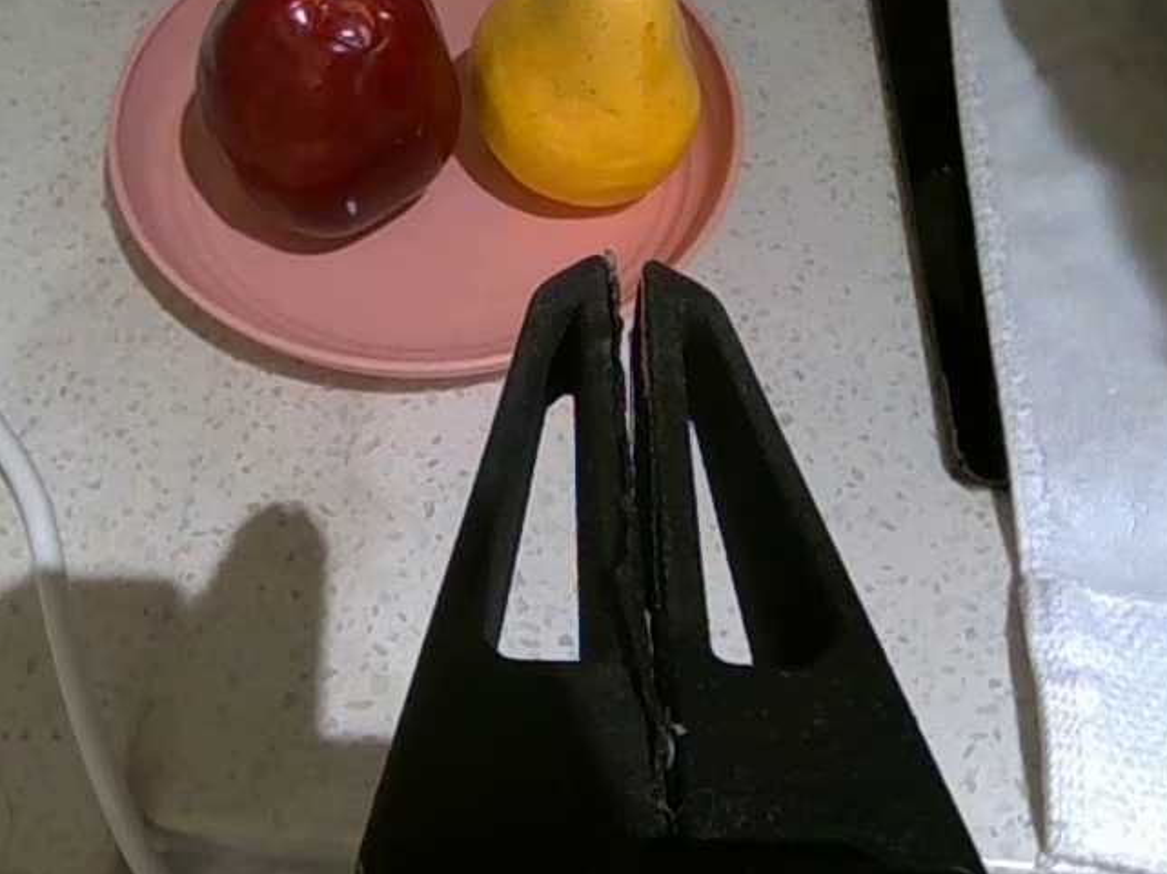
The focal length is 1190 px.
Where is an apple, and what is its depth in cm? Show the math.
Pixel: (326, 90)
Opposite edges: (221, 146), (434, 14)
Size in pixels = √((434 − 221)² + (146 − 14)²) = 251 px
Physical size ≈ 7.1 cm
Depth = focal length × physical size / size in pixels = 1190 × 7.1 / 251 = 33.7 cm
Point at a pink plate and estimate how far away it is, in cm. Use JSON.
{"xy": [392, 303], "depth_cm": 36.2}
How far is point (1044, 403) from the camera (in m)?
0.340
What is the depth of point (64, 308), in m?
0.365
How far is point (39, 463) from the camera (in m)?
0.338
